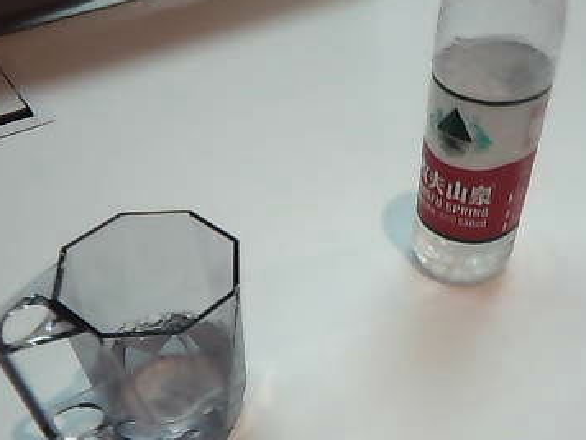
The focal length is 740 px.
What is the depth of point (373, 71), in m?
0.631
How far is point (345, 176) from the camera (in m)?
0.533
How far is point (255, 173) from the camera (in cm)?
53.2
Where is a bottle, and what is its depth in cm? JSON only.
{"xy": [503, 12], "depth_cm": 35.6}
